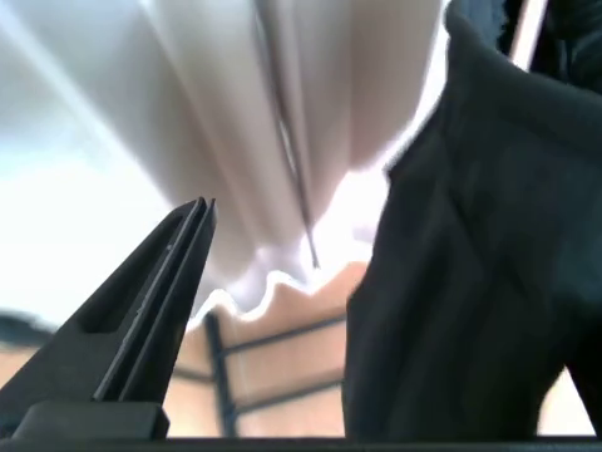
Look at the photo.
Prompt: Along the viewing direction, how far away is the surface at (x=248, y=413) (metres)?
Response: 1.122 metres

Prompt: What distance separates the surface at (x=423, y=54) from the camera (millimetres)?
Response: 561 millimetres

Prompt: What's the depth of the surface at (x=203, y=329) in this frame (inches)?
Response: 49.0 inches

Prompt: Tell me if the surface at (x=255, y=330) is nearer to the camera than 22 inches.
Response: no

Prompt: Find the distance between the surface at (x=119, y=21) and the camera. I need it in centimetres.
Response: 43.7 centimetres

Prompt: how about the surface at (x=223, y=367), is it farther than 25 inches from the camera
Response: yes

